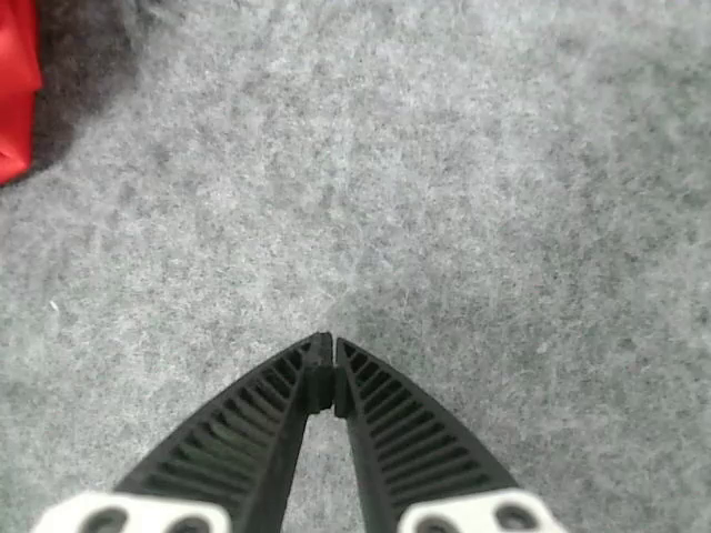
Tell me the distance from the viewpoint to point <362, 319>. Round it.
roughly 0.14 m
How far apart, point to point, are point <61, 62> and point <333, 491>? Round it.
roughly 0.15 m
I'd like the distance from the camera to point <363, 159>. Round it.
roughly 0.14 m
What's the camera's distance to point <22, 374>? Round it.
roughly 0.14 m
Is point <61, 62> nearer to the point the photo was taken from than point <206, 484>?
no
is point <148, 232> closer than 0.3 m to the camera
yes
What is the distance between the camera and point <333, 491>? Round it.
roughly 0.13 m
